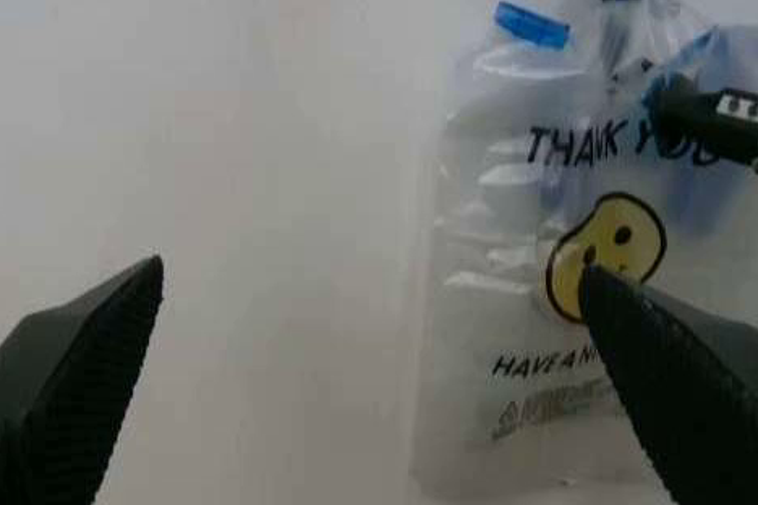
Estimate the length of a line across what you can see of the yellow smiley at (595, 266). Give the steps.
Physical size ≈ 12.2 cm
Edge pixels: (554, 308), (652, 211)
Size in pixels = √((652 − 554)² + (308 − 211)²) = 138 px
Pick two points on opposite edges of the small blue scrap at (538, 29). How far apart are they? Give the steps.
Physical size ≈ 6.5 cm
Edge pixels: (496, 13), (568, 40)
Size in pixels = √((568 − 496)² + (40 − 13)²) = 77 px
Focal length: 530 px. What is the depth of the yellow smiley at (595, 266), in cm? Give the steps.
Depth = focal length × physical size ÷ size in pixels = 530 × 12.2 ÷ 138 = 46.9 cm
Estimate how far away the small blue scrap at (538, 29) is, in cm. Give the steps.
Depth = focal length × physical size ÷ size in pixels = 530 × 6.5 ÷ 77 = 44.7 cm
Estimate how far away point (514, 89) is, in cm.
46.5
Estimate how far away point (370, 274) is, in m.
0.500
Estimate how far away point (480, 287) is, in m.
0.475
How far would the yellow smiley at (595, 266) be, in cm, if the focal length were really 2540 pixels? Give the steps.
Depth = focal length × physical size ÷ size in pixels = 2540 × 12.2 ÷ 138 = 224.6 cm
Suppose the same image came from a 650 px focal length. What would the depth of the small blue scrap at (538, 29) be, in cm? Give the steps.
Depth = focal length × physical size ÷ size in pixels = 650 × 6.5 ÷ 77 = 54.9 cm
